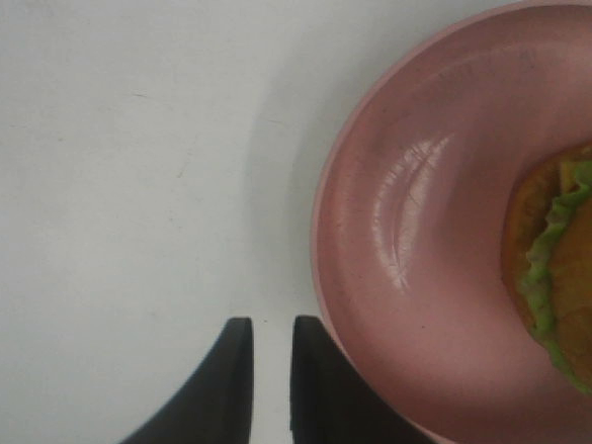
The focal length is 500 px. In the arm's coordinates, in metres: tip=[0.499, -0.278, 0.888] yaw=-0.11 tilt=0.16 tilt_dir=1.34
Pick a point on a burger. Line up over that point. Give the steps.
Burger: pixel (562, 262)
Spot straight below the gripper: (257, 228)
Offset right in the picture ≈ 0.114 m
Offset up in the picture ≈ 0.001 m
Picture right, in the arm's axes = (cos(yaw), sin(yaw)) = (cos(-0.11), sin(-0.11)) = (0.994, -0.110)
Picture up, in the arm's axes = (-sin(yaw), cos(yaw)) = (0.110, 0.994)
Move = offset right × picture right + offset up × picture up = 0.114 × (0.994, -0.110) + 0.001 × (0.110, 0.994) = (0.113, -0.012) m
Target = tip + move = (0.499, -0.278) + (0.113, -0.012) = (0.612, -0.290) m
Distance to move = √(0.113² + (-0.012)²) = 0.114 m
Lined up to begin with (within 0.02 m)? 0.114 ≥ 0.02, so no
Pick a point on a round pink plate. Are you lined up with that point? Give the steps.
Round pink plate: pixel (419, 234)
Spot straight below the gripper: (257, 228)
Offset right in the picture ≈ 0.082 m
Offset up in the picture ≈ -0.002 m
Picture right, in the arm's axes = (cos(yaw), sin(yaw)) = (cos(-0.11), sin(-0.11)) = (0.994, -0.110)
Picture up, in the arm's axes = (-sin(yaw), cos(yaw)) = (0.110, 0.994)
Move = offset right × picture right + offset up × picture up = 0.082 × (0.994, -0.110) + (-0.002) × (0.110, 0.994) = (0.081, -0.011) m
Target = tip + move = (0.499, -0.278) + (0.081, -0.011) = (0.580, -0.289) m
Distance to move = √(0.081² + (-0.011)²) = 0.082 m
Lined up (within 0.02 m)? 0.082 ≥ 0.02, so no
